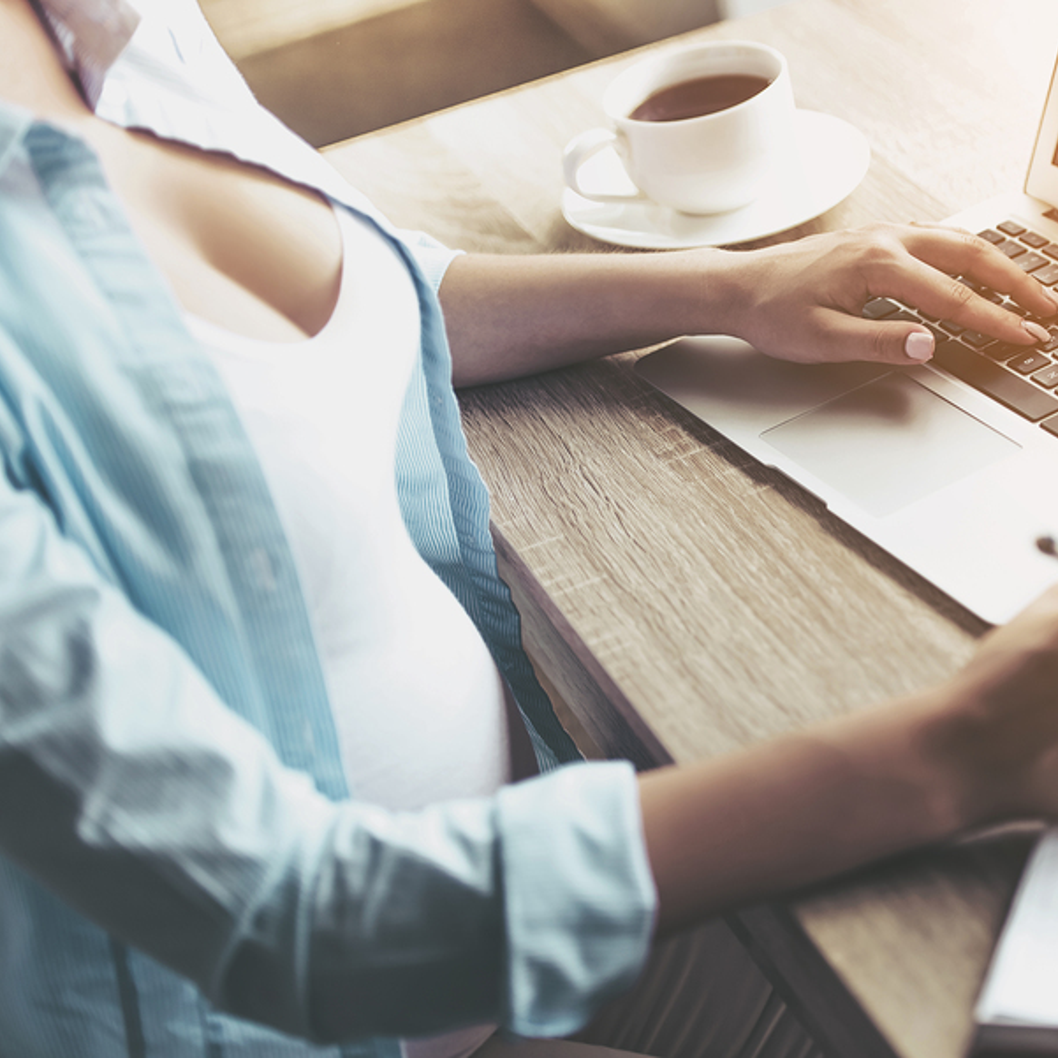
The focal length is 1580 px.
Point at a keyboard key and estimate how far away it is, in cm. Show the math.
Position in the image: (995, 381)
Endpoints: (935, 347), (1057, 411)
Apparent span = sqrt((1057 - 935)**2 + (411 - 347)**2) = 138 px
Physical span ~ 6.3 cm
Distance = focal length * physical span / apparent span = 1580 * 6.3 / 138 = 72.1 cm
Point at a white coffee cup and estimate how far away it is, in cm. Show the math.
Position in the image: (694, 141)
Endpoints: (565, 171), (791, 95)
Apparent span = sqrt((791 - 565)**2 + (171 - 95)**2) = 238 px
Physical span ~ 13.1 cm
Distance = focal length * physical span / apparent span = 1580 * 13.1 / 238 = 87.0 cm
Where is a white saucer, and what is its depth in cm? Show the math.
Position in the image: (750, 222)
Endpoints: (571, 226), (866, 162)
Apparent span = sqrt((866 - 571)**2 + (226 - 162)**2) = 302 px
Physical span ~ 17.5 cm
Distance = focal length * physical span / apparent span = 1580 * 17.5 / 302 = 91.6 cm
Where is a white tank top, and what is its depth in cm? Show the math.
Position in the image: (367, 541)
Endpoints: (335, 213), (430, 800)
Apparent span = sqrt((430 - 335)**2 + (800 - 213)**2) = 595 px
Physical span ~ 24.6 cm
Distance = focal length * physical span / apparent span = 1580 * 24.6 / 595 = 65.3 cm
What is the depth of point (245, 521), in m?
0.568
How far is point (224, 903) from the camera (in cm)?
50.5
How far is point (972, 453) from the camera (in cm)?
69.4
